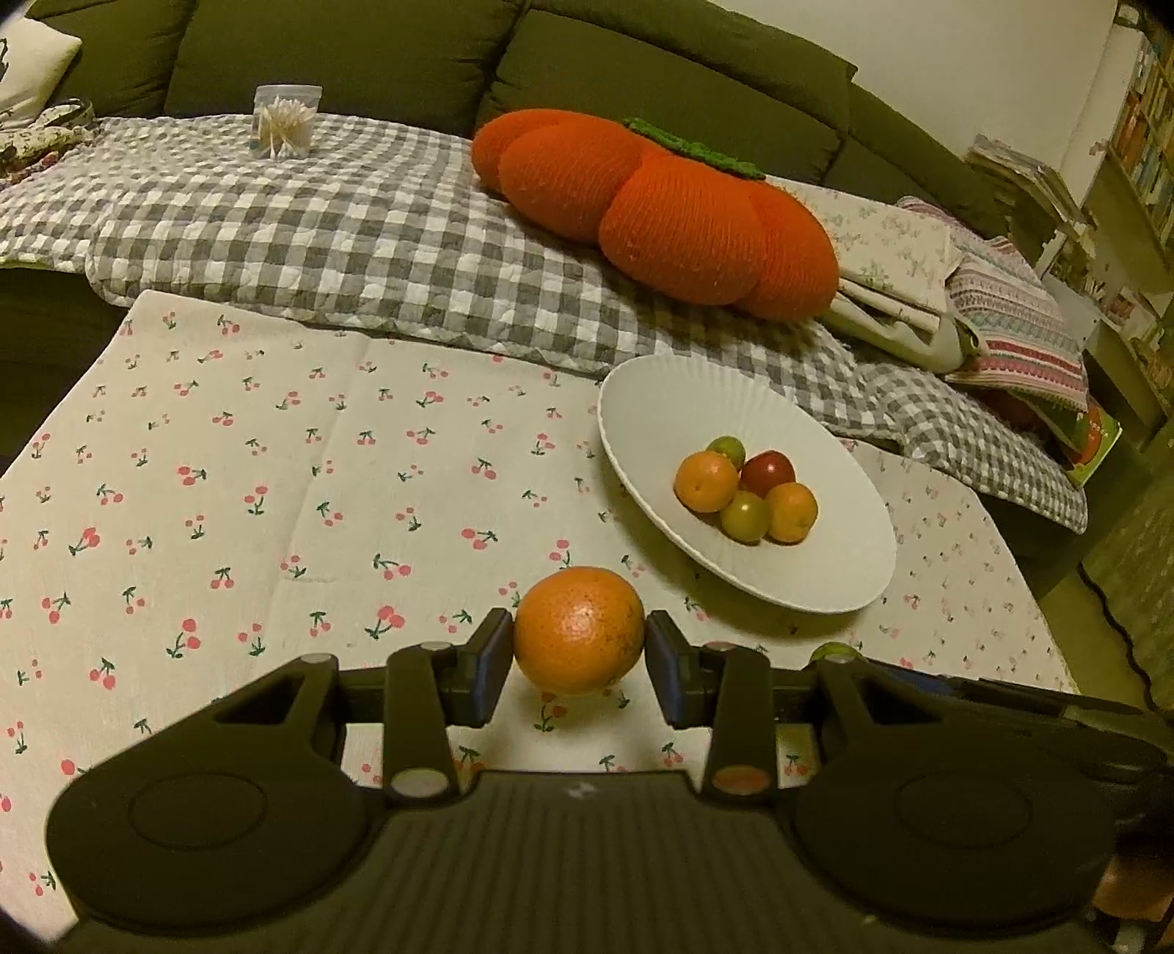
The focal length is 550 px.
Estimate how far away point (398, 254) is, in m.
0.335
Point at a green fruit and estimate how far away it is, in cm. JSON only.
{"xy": [743, 518], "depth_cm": 29.7}
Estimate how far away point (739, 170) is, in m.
0.411
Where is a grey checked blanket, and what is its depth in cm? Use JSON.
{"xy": [376, 233], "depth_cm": 33.4}
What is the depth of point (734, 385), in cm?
38.3
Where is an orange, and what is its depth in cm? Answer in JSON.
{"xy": [580, 621], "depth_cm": 14.2}
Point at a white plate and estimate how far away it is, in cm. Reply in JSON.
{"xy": [662, 405], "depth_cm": 34.8}
